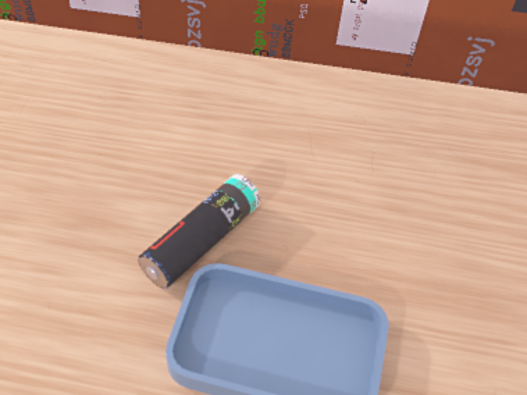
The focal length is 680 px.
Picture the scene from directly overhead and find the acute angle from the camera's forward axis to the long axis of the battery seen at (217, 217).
35°.

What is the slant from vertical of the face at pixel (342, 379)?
90°.

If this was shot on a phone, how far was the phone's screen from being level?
41°.

